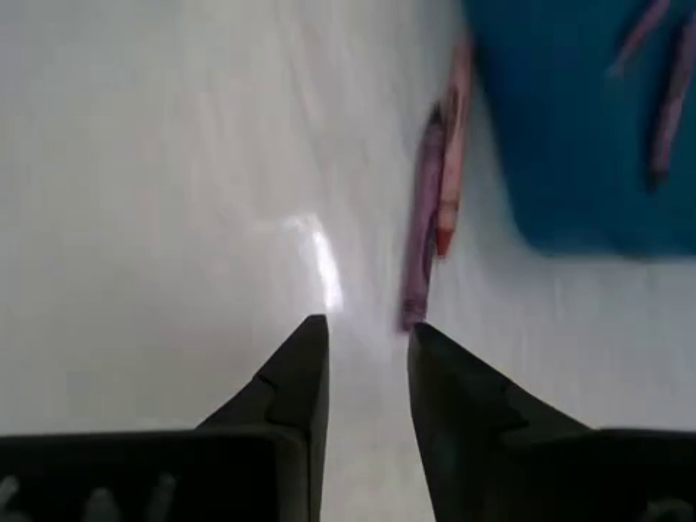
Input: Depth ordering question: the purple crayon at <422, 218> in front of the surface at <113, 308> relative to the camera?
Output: No
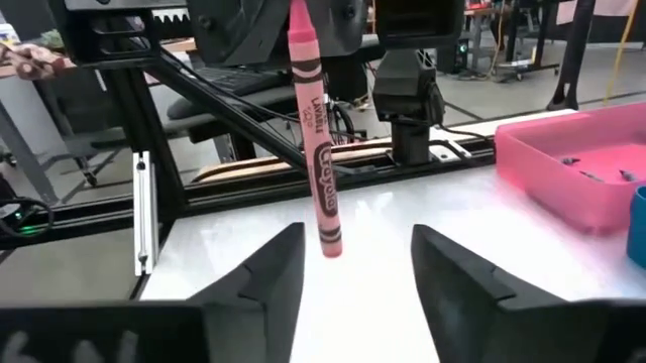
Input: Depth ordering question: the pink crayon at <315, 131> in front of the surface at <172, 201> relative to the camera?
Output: Yes
